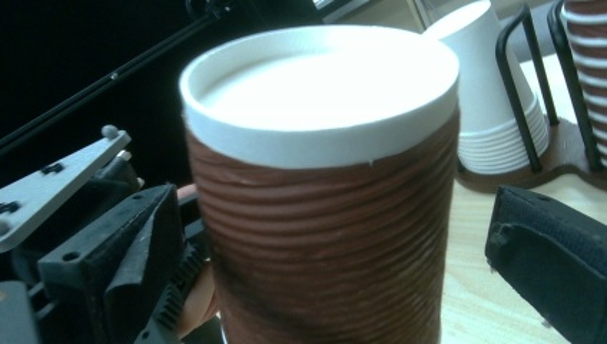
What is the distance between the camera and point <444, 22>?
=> That's 0.259 meters.
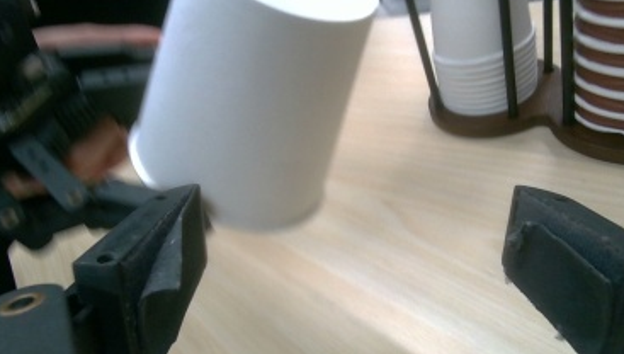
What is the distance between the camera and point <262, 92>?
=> That's 0.115 meters.
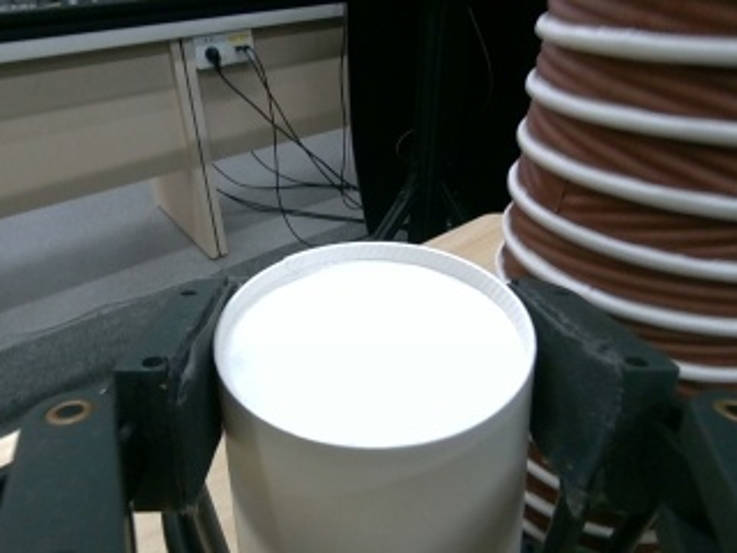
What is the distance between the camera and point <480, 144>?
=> That's 1.288 meters.
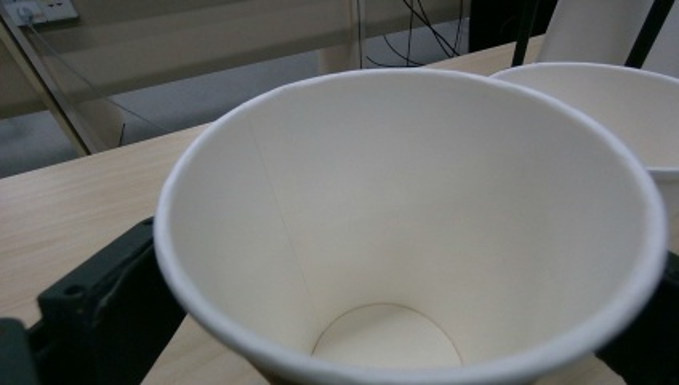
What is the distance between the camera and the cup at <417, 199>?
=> That's 0.123 meters.
